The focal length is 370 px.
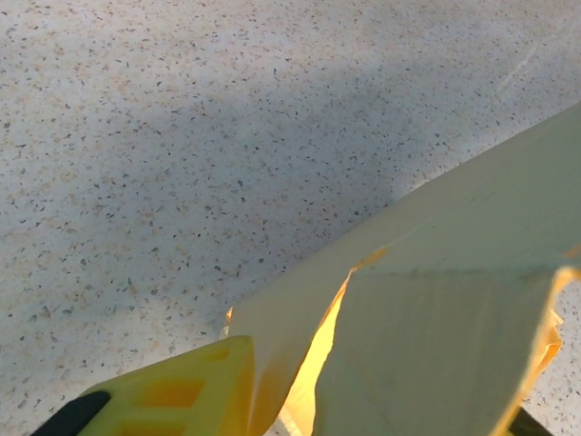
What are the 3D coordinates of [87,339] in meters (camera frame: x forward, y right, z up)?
(0.180, -0.100, -0.059)

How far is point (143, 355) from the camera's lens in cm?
18.3

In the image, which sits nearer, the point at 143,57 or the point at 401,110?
the point at 143,57

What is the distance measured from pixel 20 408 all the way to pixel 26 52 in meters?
0.210

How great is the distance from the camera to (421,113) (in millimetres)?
306

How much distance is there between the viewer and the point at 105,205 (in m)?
0.209

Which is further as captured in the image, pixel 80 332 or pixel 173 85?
pixel 173 85

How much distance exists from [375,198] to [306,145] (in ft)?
0.200

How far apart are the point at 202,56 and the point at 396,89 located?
0.159 m

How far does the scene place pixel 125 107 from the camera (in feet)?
0.779

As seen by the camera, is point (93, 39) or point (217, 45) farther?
point (217, 45)

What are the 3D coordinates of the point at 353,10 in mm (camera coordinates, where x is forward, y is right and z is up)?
(340, 58, 191)

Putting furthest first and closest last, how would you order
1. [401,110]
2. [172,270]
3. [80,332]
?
1. [401,110]
2. [172,270]
3. [80,332]

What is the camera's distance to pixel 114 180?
0.708 feet

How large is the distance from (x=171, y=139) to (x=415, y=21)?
0.888ft

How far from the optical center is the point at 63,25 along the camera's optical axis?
0.824 feet

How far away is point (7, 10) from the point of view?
24.5 centimetres

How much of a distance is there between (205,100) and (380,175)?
13.4 cm

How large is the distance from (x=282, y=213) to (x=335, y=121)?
0.297 feet

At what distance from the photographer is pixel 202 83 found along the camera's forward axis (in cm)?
26.1

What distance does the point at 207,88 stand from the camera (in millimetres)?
260

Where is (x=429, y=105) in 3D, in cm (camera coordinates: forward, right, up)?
(31.3, 11.8, 9.6)

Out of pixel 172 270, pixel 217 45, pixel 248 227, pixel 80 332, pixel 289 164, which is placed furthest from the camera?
pixel 217 45
